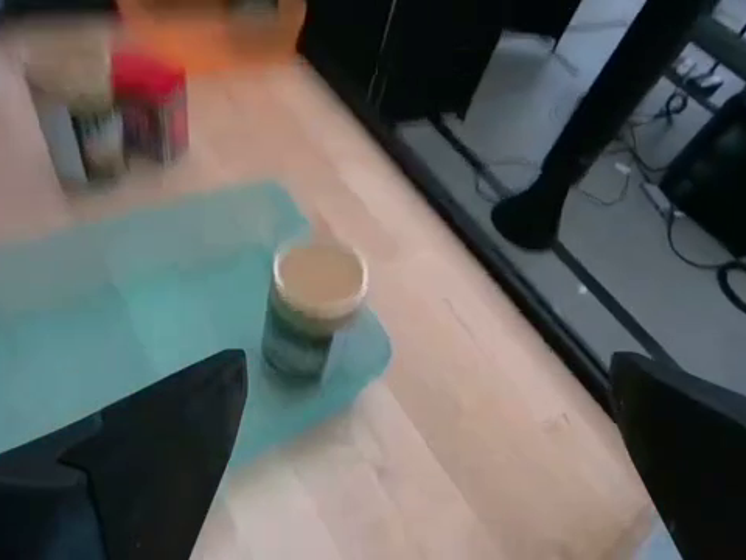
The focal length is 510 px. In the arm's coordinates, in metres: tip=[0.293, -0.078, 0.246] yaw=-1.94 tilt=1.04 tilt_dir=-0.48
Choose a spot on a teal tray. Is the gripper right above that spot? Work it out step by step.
Teal tray: pixel (38, 327)
Going straight down, the gripper lands: below the picture
Gap right in the picture ≈ -0.209 m
Gap up in the picture ≈ 0.139 m
Picture right, in the arm's axes = (cos(yaw), sin(yaw)) = (cos(-1.94), sin(-1.94)) = (-0.361, -0.933)
Picture up, in the arm's axes = (-sin(yaw), cos(yaw)) = (0.933, -0.361)
Move = gap right × picture right + gap up × picture up = -0.209 × (-0.361, -0.933) + 0.139 × (0.933, -0.361) = (0.205, 0.145) m
Goal = tip + move = (0.293, -0.078) + (0.205, 0.145) = (0.498, 0.067) m
Distance to move = √(0.205² + 0.145²) = 0.251 m
Lined up (within 0.02 m)? 0.251 ≥ 0.02, so no
